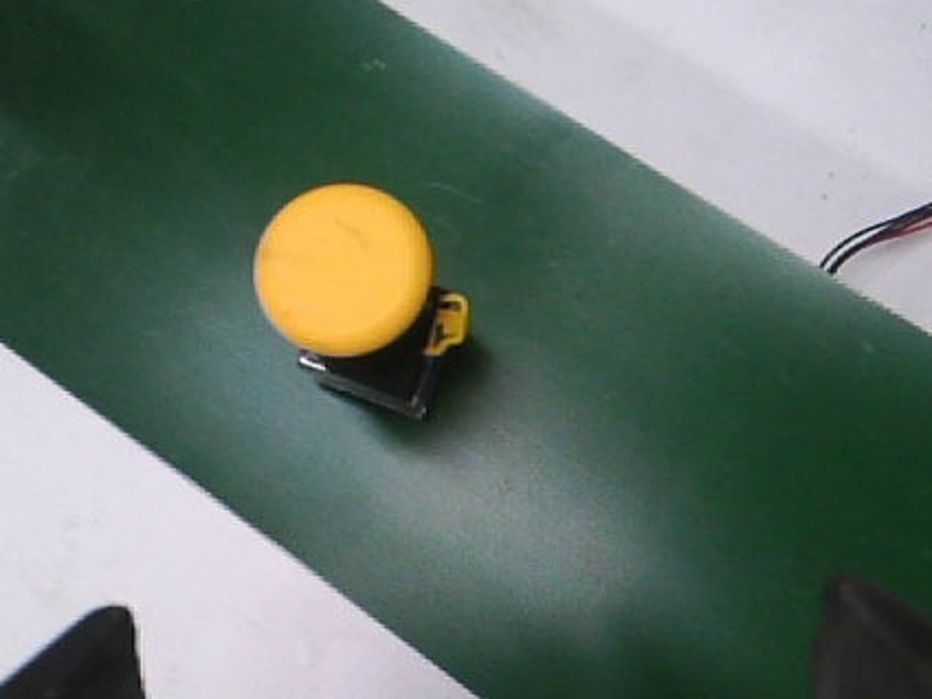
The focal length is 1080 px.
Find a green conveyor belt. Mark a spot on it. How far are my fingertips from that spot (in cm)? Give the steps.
Where the fingertips would meet: at (496, 678), depth ~ 11.7 cm
Green conveyor belt: at (682, 429), depth ~ 28.8 cm
Forward = object depth - fingertip depth = 28.8 - 11.7 = 17.1 cm
Right of the fingertips ~ 5.4 cm
Down from the fingertips ~ -1.9 cm
Straight-line distance = sqrt(forward**2 + right**2 + down**2) = sqrt(17.1**2 + 5.4**2 + (-1.9)**2) = 18.0 cm
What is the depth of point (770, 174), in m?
0.372
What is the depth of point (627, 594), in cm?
27.9
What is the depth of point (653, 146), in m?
0.376
